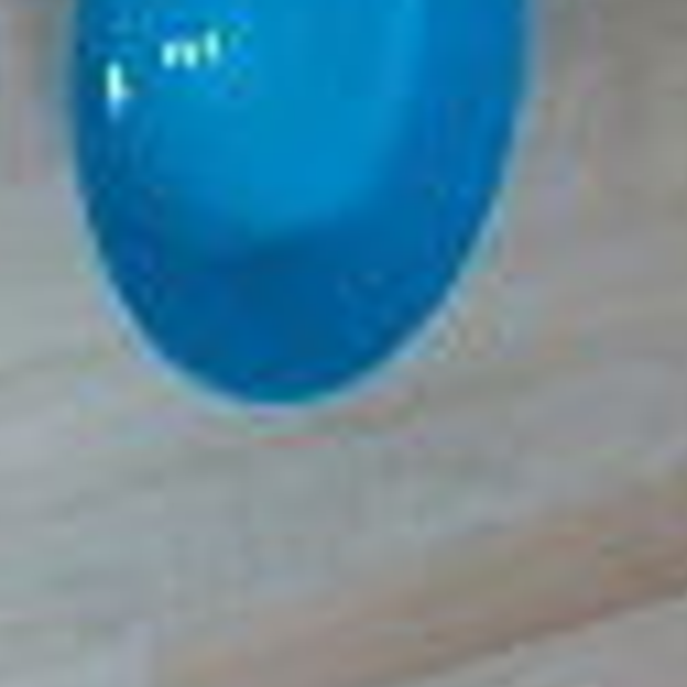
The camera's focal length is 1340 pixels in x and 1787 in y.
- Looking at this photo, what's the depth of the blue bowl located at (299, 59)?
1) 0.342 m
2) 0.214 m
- 1)
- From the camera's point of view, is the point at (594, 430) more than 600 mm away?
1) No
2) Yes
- 1)
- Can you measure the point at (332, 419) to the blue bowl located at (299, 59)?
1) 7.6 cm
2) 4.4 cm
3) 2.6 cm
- 1)
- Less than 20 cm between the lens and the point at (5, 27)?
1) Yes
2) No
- 2)
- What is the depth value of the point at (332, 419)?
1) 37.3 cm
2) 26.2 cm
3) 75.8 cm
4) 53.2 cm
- 1)
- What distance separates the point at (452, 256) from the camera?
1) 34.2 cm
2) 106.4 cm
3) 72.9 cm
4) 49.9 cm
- 1)
